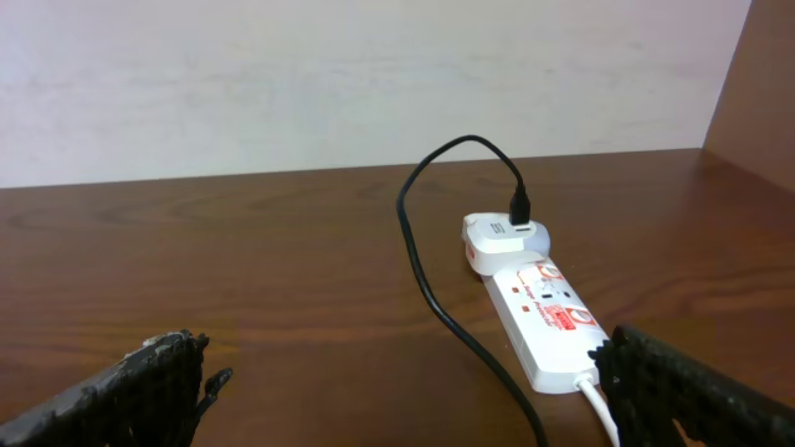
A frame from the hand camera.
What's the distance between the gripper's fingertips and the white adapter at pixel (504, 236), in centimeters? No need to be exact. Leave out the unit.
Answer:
27
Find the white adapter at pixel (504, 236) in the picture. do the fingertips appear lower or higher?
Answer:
lower
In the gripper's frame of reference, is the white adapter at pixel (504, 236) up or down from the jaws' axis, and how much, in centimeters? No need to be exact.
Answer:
down 9
